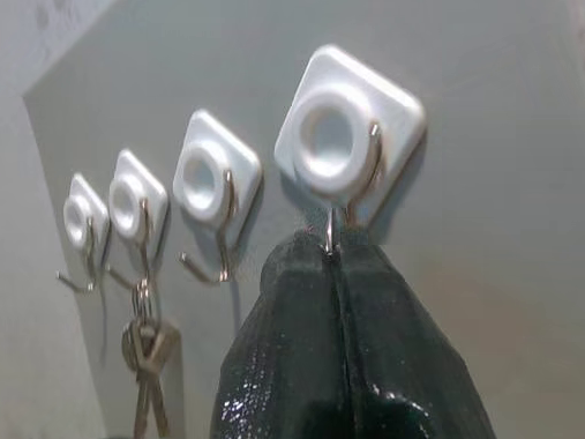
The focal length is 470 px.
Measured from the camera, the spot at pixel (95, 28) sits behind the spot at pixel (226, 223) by 5 centimeters.
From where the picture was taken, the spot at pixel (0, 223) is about 39 centimeters away.
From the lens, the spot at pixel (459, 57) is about 11 centimeters away.
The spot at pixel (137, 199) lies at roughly 21 centimeters from the camera.
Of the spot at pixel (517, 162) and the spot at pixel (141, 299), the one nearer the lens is the spot at pixel (517, 162).
